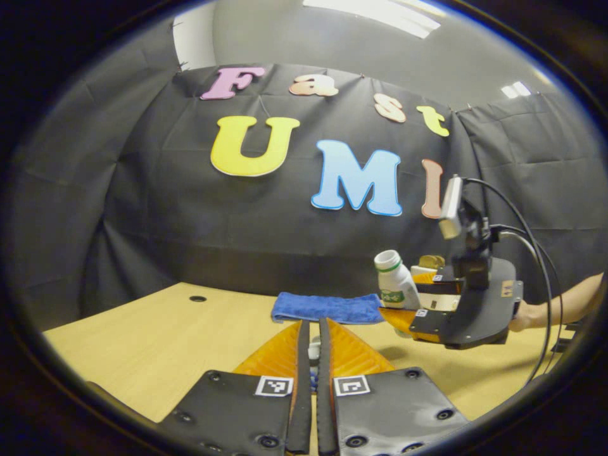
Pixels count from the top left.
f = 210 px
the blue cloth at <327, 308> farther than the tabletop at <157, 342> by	318 mm.
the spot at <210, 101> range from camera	744 mm.
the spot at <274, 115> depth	792 mm.
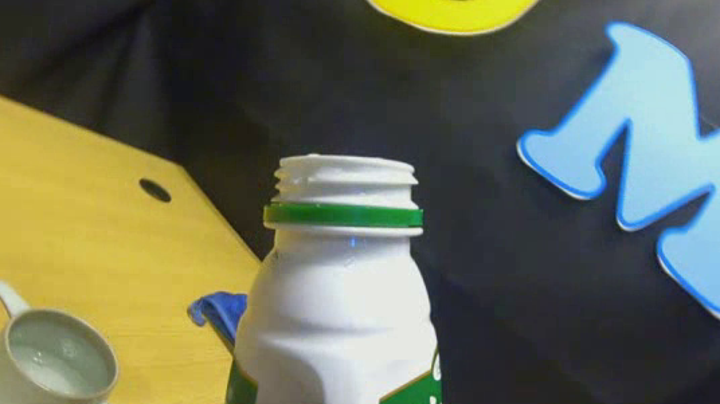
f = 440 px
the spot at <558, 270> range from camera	416 mm.
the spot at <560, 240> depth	423 mm.
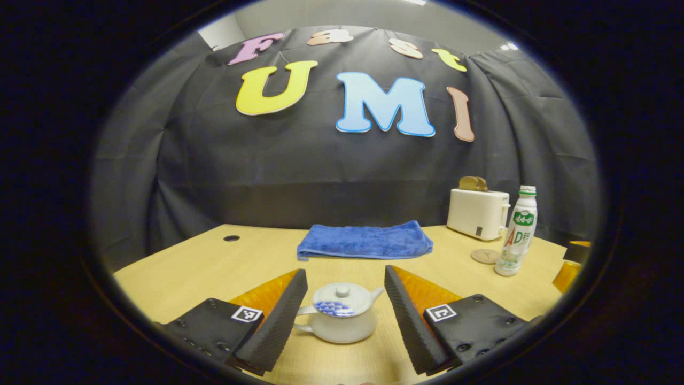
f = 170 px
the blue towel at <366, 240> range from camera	432 mm.
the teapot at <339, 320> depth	126 mm.
